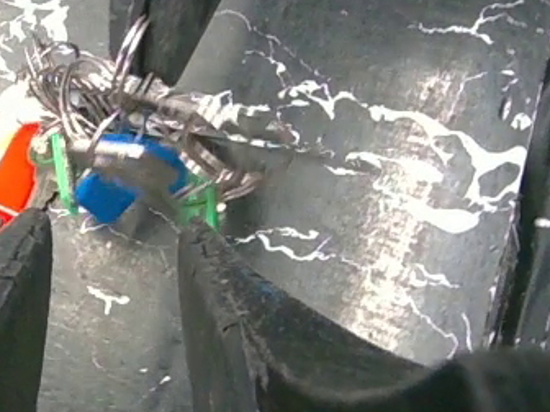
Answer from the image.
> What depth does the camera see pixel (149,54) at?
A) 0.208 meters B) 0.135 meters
B
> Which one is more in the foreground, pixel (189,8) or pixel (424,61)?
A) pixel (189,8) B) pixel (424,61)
A
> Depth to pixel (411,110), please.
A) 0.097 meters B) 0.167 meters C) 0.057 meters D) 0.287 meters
D
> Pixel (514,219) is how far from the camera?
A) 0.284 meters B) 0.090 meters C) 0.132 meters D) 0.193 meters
A
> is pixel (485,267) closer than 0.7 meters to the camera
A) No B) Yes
B
